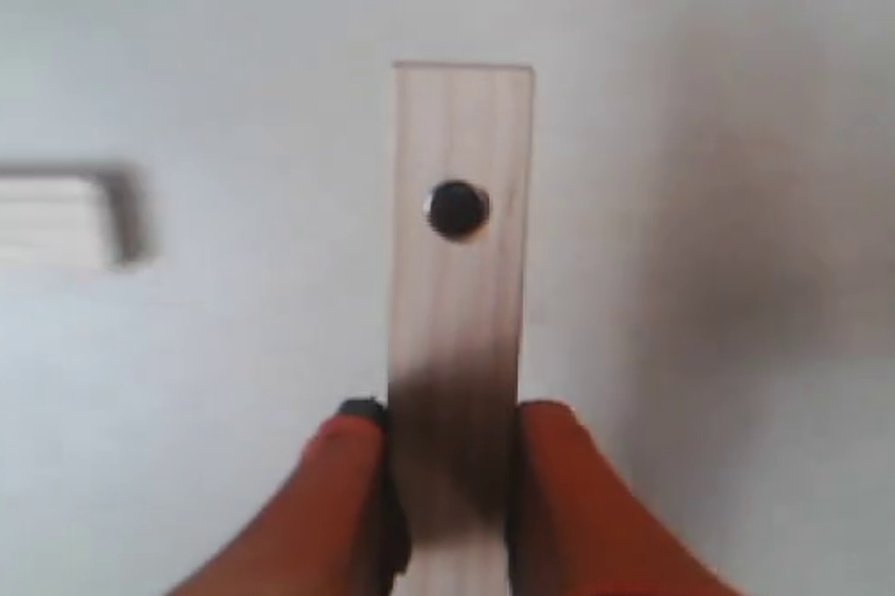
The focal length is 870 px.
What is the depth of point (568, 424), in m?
0.107
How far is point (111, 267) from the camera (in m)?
0.168
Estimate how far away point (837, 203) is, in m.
0.151
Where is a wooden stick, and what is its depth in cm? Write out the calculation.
Location: (463, 116)
Edges: (389, 378), (516, 381)
Apparent span = sqrt((516 - 389)^2 + (381 - 378)^2) = 127 px
Actual span ≈ 1.5 cm
Depth = focal length * actual span / apparent span = 870 * 1.5 / 127 = 10.3 cm
